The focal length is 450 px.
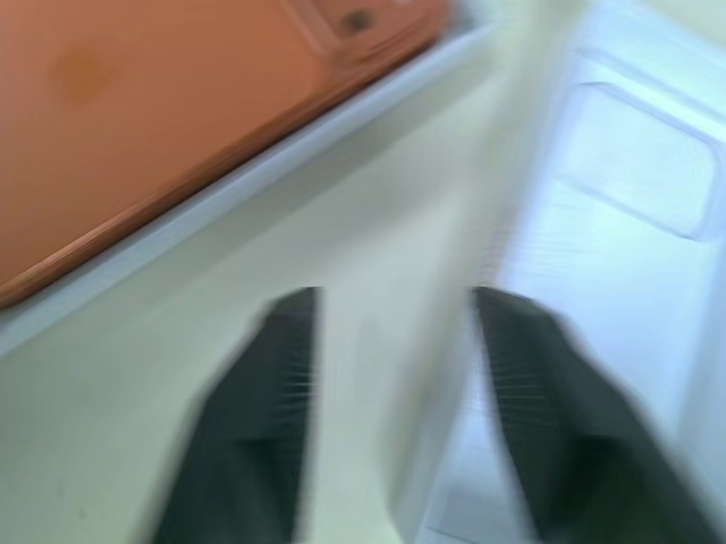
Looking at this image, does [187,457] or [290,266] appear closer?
[187,457]

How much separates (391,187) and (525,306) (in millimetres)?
85

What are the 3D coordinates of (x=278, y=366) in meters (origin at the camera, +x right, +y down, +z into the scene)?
(-0.012, 0.015, 0.070)

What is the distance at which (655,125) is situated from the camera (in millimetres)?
177

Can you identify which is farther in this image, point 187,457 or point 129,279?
point 129,279

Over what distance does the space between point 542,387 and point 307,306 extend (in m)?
0.043

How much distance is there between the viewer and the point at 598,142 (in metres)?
0.172

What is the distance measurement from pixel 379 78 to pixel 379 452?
123 mm

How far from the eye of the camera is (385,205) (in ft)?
0.511

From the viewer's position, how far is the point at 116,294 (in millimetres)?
133

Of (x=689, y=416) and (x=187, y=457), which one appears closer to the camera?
(x=187, y=457)

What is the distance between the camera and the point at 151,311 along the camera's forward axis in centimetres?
13.5

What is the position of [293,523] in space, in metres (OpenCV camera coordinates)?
(-0.010, 0.041, 0.072)

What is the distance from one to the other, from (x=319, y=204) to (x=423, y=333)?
0.056 meters

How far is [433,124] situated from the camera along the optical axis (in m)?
0.162

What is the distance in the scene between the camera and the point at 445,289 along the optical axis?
0.154m

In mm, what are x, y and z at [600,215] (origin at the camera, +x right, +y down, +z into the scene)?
(91, -21, 167)

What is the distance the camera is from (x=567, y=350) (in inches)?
2.81

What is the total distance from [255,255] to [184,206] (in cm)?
2.6

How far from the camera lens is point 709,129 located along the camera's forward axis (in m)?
0.178

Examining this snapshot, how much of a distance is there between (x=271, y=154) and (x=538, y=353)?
101mm
